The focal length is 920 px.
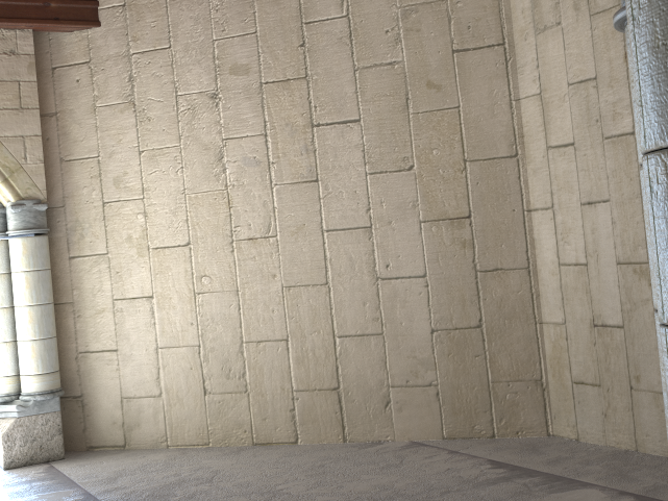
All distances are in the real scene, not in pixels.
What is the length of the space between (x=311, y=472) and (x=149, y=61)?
296cm

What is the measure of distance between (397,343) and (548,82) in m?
1.82

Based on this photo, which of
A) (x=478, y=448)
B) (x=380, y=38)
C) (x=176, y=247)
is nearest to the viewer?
(x=478, y=448)

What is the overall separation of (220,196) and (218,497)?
6.93 feet

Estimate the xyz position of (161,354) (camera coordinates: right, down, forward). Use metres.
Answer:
(-1.18, 0.71, 6.25)

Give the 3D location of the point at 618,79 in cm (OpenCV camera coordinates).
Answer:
(150, -90, 493)

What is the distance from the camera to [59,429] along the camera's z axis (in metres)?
6.16

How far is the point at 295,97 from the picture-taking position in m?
5.97

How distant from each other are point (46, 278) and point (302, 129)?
2.01 m

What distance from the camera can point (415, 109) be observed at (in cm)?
577

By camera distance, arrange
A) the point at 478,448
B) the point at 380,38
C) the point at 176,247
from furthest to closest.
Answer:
the point at 176,247 → the point at 380,38 → the point at 478,448

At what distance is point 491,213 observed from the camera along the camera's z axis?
5661mm

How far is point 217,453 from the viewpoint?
19.5 ft

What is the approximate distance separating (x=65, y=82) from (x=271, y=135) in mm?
1595

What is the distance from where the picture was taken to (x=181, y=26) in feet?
20.3

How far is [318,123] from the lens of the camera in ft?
19.5

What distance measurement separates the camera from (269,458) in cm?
564

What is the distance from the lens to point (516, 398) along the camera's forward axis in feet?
18.5

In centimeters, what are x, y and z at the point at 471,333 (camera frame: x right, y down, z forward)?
(84, 51, 570)

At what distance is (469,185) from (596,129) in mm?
890

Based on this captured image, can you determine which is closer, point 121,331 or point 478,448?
point 478,448

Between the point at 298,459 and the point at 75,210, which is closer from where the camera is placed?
the point at 298,459
